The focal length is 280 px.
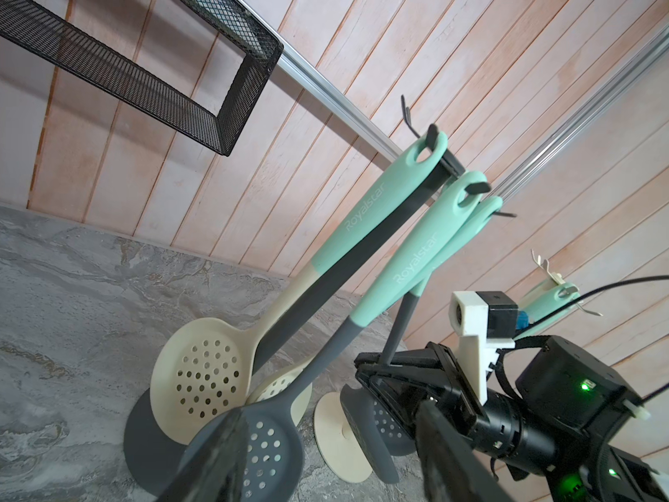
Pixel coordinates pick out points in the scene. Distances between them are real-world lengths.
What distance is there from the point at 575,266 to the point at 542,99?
380 millimetres

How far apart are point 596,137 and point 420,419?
0.937 metres

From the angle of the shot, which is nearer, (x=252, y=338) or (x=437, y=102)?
(x=252, y=338)

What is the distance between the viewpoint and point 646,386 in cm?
55.8

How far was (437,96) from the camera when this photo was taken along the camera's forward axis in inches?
22.32

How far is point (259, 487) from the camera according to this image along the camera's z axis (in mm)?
236

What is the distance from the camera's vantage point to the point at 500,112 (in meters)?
0.649

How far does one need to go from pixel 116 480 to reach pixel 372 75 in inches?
24.25

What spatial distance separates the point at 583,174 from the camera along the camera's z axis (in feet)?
2.328

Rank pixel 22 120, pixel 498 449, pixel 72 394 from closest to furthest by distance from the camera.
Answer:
pixel 498 449, pixel 72 394, pixel 22 120

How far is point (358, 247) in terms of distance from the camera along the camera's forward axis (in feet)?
0.686

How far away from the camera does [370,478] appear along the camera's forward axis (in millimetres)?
464

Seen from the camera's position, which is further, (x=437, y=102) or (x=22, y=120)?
(x=437, y=102)

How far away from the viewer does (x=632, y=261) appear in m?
0.620

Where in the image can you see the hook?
[504, 213]

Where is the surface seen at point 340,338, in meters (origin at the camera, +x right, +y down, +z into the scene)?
(0.004, 0.057, 0.193)

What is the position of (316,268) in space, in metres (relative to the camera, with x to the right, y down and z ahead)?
(-0.013, 0.012, 0.202)

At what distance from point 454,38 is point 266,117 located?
14.11 inches
